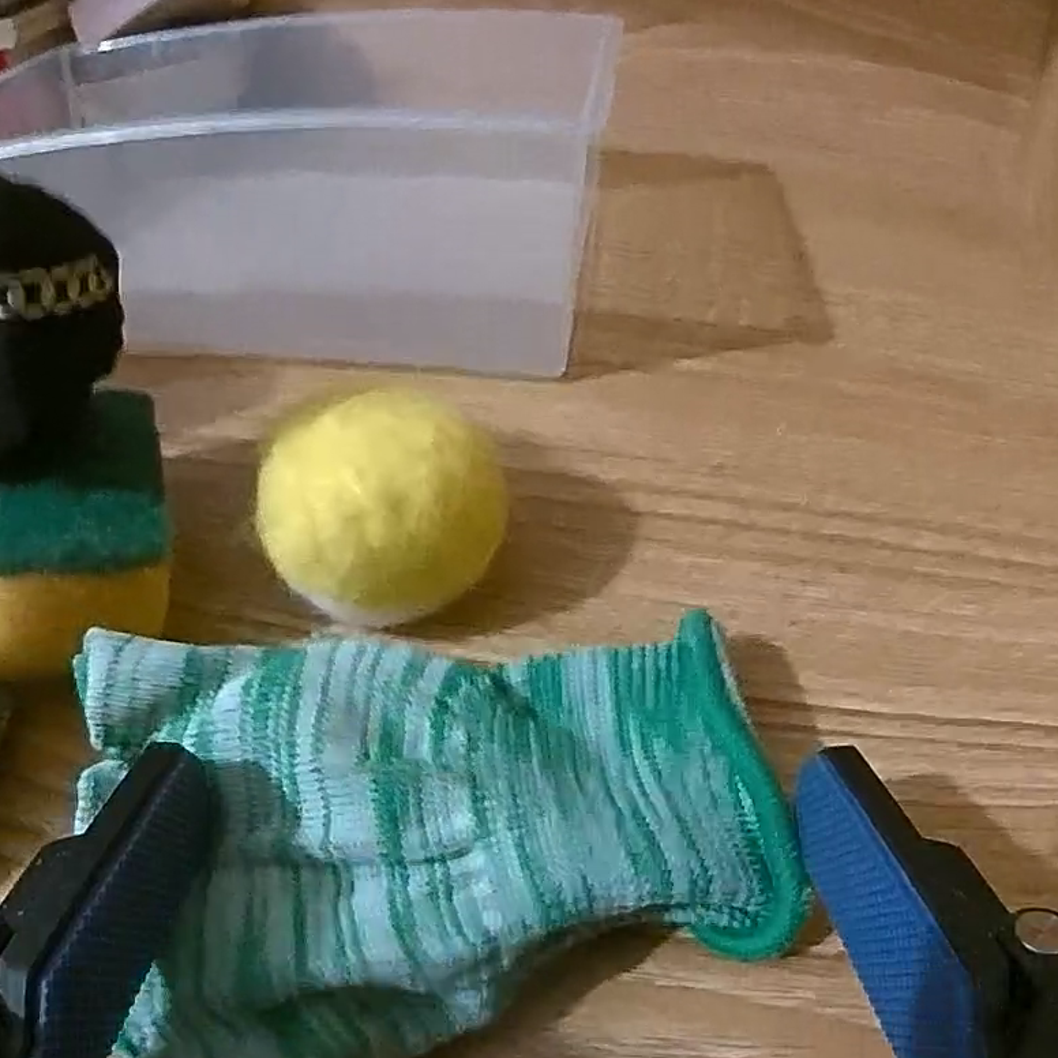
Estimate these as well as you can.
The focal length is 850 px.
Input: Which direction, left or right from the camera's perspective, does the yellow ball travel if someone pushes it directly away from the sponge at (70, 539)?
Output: right
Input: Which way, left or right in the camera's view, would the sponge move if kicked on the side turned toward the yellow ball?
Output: left
